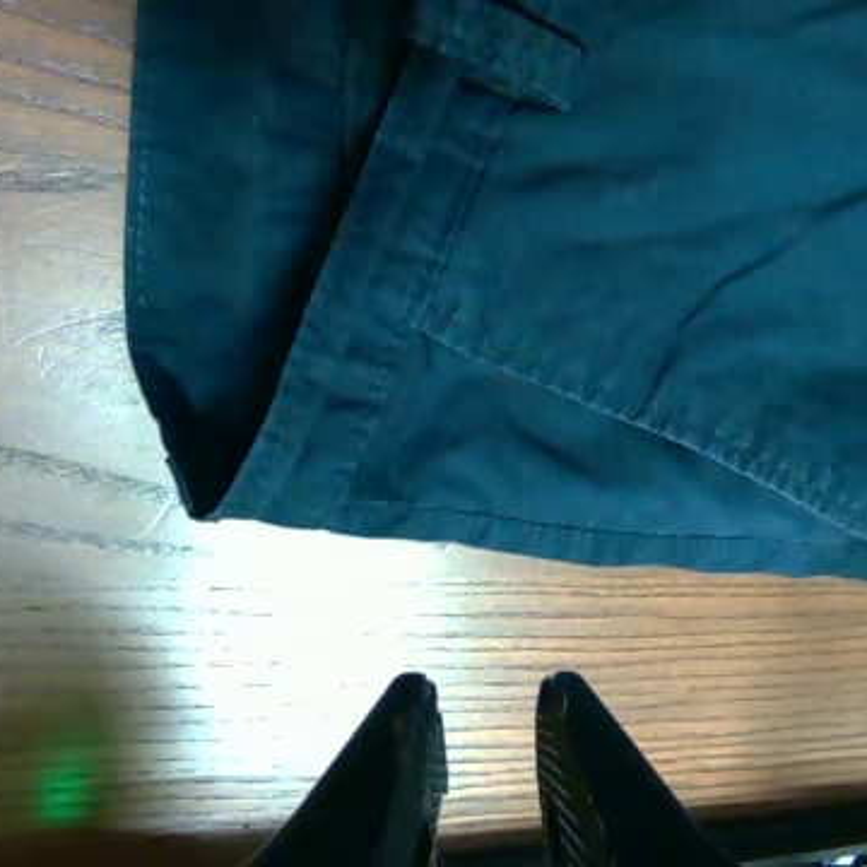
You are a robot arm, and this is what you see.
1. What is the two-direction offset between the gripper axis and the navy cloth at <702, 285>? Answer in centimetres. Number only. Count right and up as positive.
5.1, 2.2
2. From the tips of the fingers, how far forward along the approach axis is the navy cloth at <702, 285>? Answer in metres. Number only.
0.114
